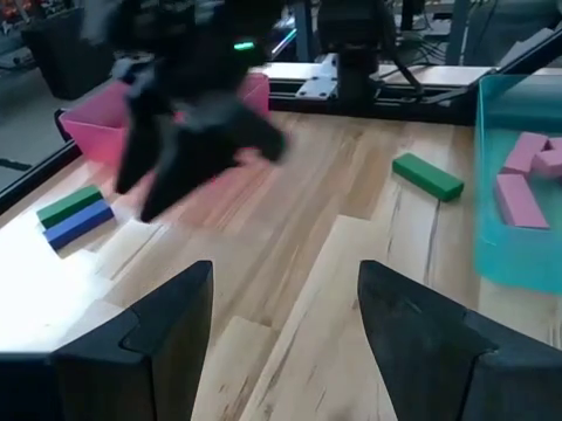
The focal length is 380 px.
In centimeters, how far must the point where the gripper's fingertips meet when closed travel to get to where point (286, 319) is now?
21.0

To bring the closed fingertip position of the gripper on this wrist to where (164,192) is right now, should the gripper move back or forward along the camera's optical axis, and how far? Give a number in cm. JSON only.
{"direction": "forward", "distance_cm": 13.6}

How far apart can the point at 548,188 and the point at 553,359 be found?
1.311 ft

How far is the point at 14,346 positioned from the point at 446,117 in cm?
54.3

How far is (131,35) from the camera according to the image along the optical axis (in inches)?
8.12

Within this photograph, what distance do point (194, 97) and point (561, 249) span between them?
26.7 cm

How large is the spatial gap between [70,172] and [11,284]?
20.7cm

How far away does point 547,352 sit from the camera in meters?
0.06

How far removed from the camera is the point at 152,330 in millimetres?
64

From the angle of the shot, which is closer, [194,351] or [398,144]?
[194,351]

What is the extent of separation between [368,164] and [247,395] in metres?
0.30

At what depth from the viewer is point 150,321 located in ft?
0.22

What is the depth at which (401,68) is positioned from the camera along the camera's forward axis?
547mm

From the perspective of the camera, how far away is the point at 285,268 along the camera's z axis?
1.147ft

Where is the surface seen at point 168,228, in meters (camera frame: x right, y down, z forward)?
(-0.125, 0.020, 0.410)

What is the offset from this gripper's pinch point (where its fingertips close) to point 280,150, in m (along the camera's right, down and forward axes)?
(-0.003, -0.055, 0.111)

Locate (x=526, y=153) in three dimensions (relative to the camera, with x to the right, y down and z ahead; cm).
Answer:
(25.4, -5.9, 41.0)

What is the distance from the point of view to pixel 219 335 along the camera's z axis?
30.3cm

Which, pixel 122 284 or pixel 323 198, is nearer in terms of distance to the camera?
pixel 122 284

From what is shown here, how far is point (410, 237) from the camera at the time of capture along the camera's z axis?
14.26 inches

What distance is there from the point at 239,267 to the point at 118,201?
0.20 m

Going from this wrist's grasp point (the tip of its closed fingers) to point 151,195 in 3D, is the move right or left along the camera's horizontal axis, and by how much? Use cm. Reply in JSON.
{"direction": "left", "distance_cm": 8.8}

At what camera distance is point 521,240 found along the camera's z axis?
276 millimetres

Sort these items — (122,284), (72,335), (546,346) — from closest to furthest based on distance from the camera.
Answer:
1. (546,346)
2. (72,335)
3. (122,284)

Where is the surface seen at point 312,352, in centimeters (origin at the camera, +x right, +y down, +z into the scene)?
(2.3, 10.6, 28.4)

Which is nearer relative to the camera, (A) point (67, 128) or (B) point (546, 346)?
(B) point (546, 346)

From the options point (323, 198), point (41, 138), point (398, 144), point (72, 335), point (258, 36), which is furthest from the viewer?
point (41, 138)
